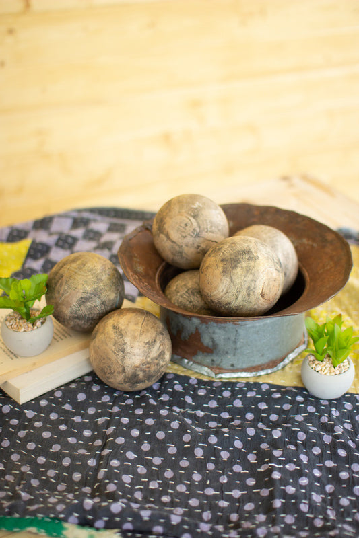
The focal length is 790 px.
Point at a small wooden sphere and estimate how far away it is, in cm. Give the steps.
Pixel: (241, 277)
Edges: (199, 274), (283, 280)
Size in pixels = √((283 - 199)² + (280 - 274)²) = 84 px
Physical size ≈ 9.9 cm
Depth = focal length · physical size / size in pixels = 790 · 9.9 / 84 = 93.1 cm
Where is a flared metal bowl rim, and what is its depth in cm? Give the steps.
Pixel: (289, 310)
Edges: (124, 270), (350, 267)
Size in pixels = √((350 - 124)² + (270 - 267)²) = 226 px
Physical size ≈ 28.4 cm
Depth = focal length · physical size / size in pixels = 790 · 28.4 / 226 = 99.3 cm
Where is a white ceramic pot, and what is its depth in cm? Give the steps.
Pixel: (327, 381)
Edges: (302, 380), (351, 382)
Size in pixels = √((351 - 302)² + (382 - 380)²) = 49 px
Physical size ≈ 6.0 cm
Depth = focal length · physical size / size in pixels = 790 · 6.0 / 49 = 96.7 cm
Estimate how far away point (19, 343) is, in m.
0.970
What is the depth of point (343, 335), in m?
0.940
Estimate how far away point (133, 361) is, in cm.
92.6
